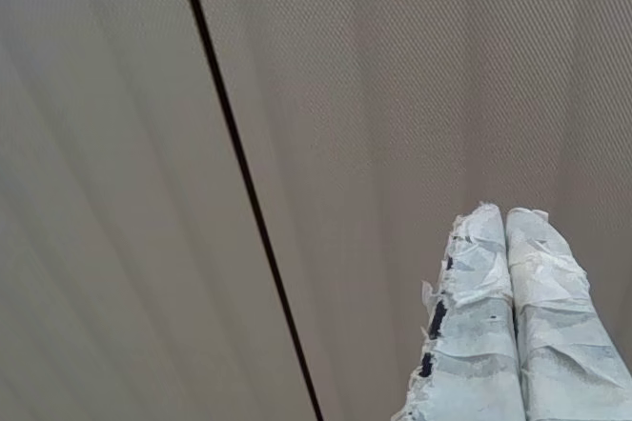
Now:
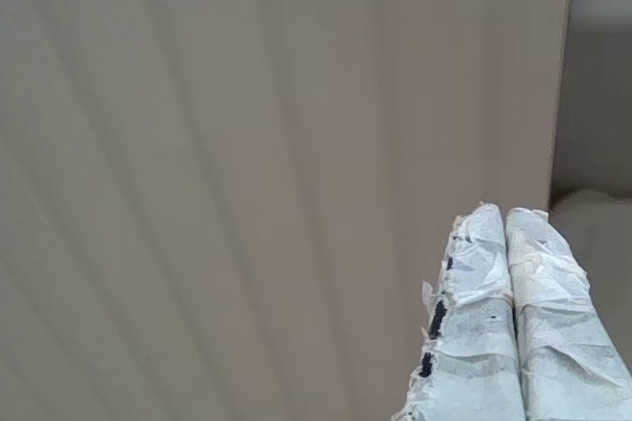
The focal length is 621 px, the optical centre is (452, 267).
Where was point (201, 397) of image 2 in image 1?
out of view
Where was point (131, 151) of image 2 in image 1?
out of view
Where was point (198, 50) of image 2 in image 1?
out of view
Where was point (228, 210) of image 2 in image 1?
out of view
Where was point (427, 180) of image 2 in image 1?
out of view
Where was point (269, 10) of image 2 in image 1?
out of view
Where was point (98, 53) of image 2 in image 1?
out of view
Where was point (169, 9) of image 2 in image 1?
out of view
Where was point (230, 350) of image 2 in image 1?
out of view
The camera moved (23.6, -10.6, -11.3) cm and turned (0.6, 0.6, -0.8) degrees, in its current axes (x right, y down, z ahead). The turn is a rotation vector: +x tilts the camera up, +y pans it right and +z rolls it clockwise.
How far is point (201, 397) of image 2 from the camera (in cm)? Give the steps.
Same point in image 1: out of view, so can't triangulate
Estimated depth ~ 38.9 cm
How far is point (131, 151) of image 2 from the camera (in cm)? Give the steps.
Same point in image 1: out of view, so can't triangulate
Estimated depth ~ 25.2 cm
